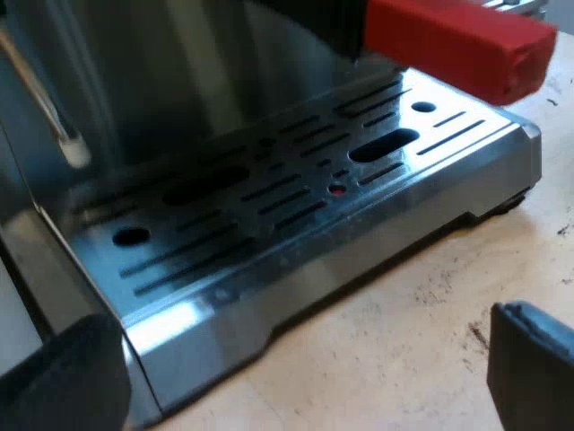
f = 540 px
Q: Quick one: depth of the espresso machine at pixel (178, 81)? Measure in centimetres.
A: Approx. 31.5 centimetres
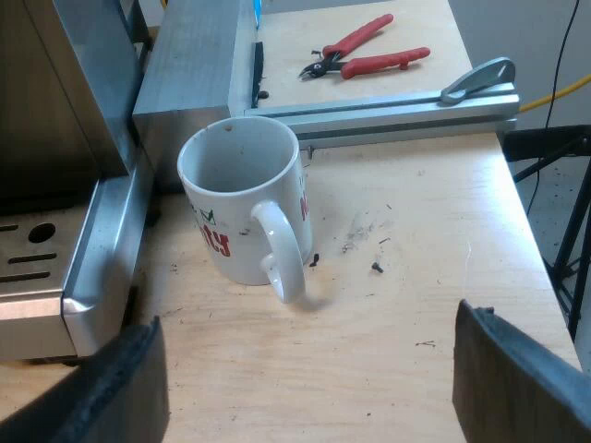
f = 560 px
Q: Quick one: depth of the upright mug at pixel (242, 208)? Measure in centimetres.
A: Approx. 36.4 centimetres
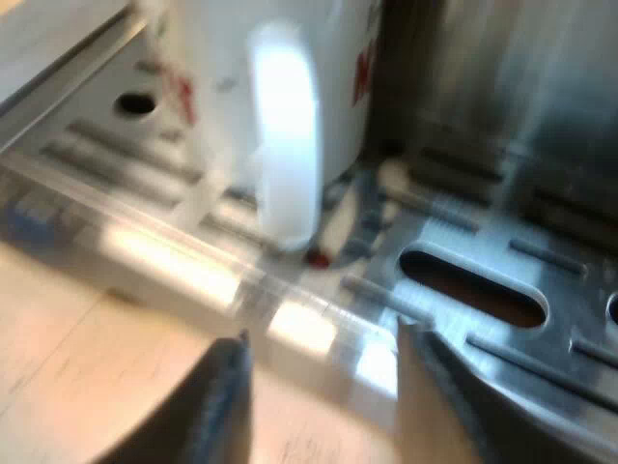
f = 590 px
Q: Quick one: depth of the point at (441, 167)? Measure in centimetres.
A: Approx. 26.1 centimetres
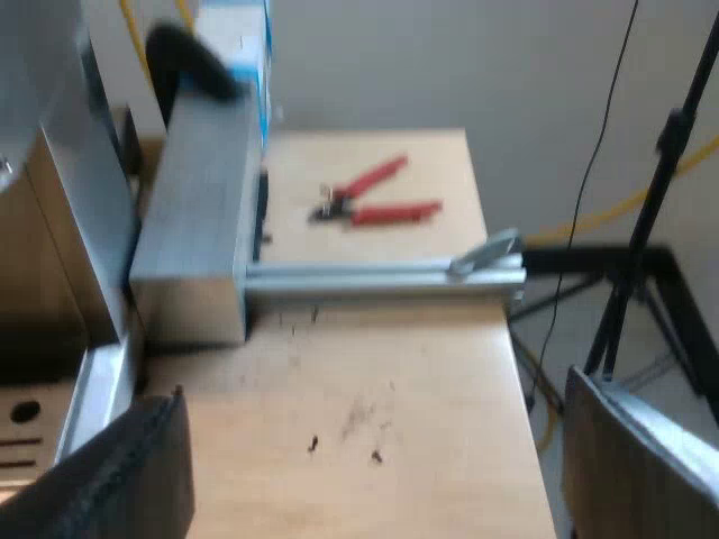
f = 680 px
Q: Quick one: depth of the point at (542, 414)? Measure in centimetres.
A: Approx. 138.7 centimetres
